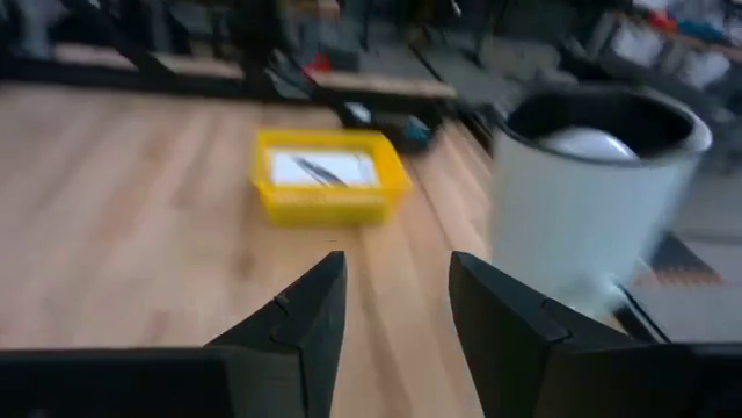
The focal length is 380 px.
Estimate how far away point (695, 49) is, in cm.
263.0
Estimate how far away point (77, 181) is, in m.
0.400
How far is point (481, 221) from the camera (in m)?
0.451
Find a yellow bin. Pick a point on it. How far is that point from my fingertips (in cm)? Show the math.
Where the fingertips would meet: at (405, 271), depth ≈ 10.9 cm
Yellow bin: at (299, 204), depth ≈ 36.6 cm
Ahead = object depth − fingertip depth = 36.6 − 10.9 = 25.7 cm
Right of the fingertips ≈ -7.7 cm
Down from the fingertips ≈ -2.0 cm
Straight-line distance = √(ahead² + right² + down²) = √(25.7² + (-7.7)² + (-2.0)²) = 26.9 cm
